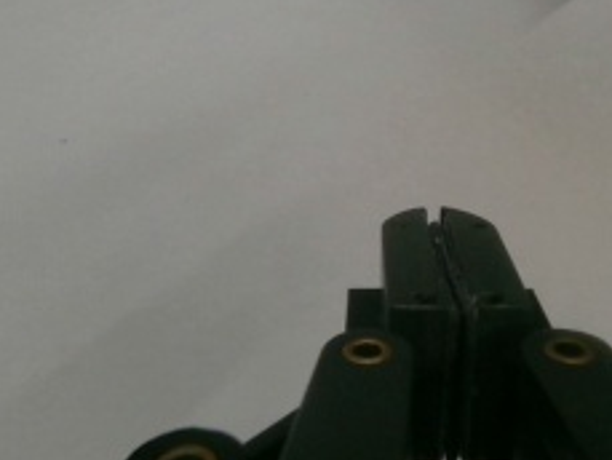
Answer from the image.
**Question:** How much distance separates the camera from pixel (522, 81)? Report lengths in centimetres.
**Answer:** 23.2

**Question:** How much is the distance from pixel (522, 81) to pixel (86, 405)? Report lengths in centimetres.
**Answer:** 19.6

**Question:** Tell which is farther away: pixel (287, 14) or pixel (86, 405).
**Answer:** pixel (287, 14)

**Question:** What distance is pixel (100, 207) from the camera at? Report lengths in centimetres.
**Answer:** 19.8

